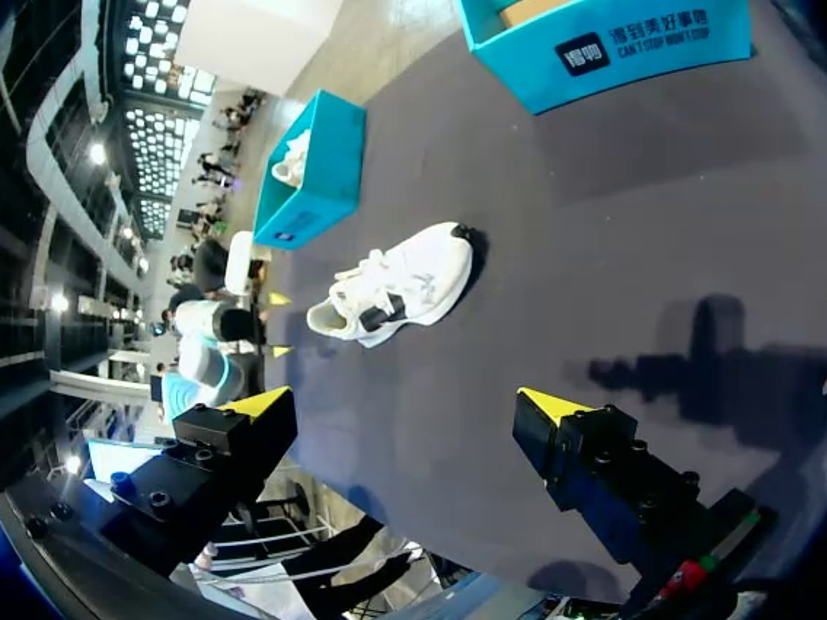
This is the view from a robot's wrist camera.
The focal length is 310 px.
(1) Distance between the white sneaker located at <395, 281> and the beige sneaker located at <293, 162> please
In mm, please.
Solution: Approx. 570 millimeters.
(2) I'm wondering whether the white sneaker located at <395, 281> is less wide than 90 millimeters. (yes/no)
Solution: No.
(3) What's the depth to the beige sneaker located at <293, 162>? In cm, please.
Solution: Approx. 74.9 centimeters.
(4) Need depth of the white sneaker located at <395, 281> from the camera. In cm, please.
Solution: Approx. 38.6 centimeters.
